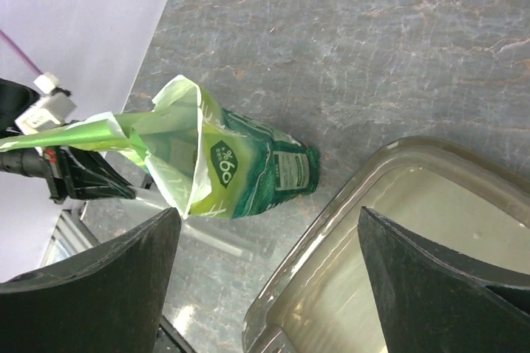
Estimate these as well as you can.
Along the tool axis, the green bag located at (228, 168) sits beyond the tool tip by 10 cm.
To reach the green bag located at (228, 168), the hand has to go left.
